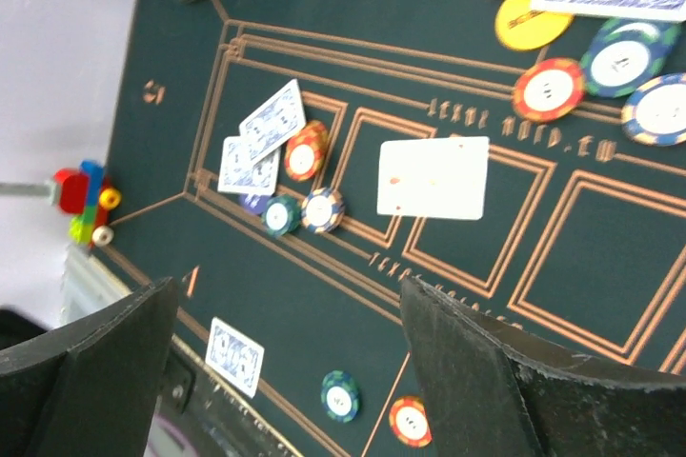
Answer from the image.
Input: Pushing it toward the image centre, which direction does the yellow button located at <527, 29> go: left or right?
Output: Left
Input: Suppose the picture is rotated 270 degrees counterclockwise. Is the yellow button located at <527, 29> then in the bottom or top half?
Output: Bottom
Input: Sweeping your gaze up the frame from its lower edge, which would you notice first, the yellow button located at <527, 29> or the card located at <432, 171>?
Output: The card
